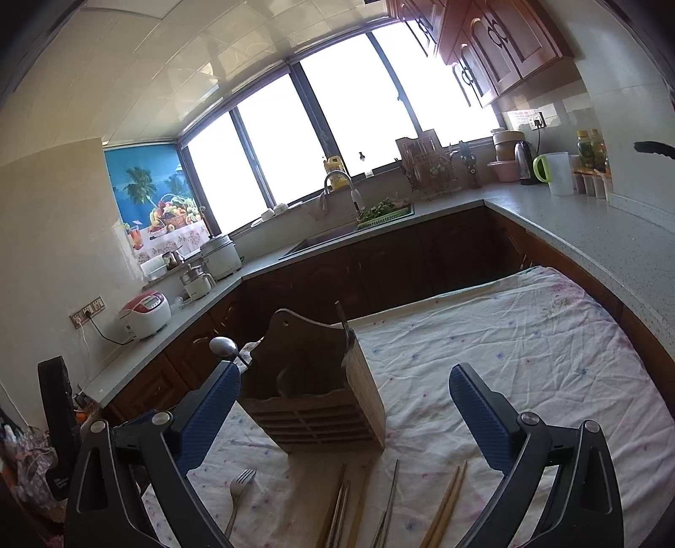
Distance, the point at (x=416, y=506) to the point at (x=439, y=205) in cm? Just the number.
125.1

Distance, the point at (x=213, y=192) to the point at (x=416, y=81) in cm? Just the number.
201.3

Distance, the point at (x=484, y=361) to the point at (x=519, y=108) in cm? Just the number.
166.0

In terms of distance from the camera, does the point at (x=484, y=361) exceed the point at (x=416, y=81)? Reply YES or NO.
NO.

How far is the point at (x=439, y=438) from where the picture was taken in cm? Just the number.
25.0

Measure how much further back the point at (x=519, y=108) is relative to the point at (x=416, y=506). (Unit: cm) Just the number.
83.5

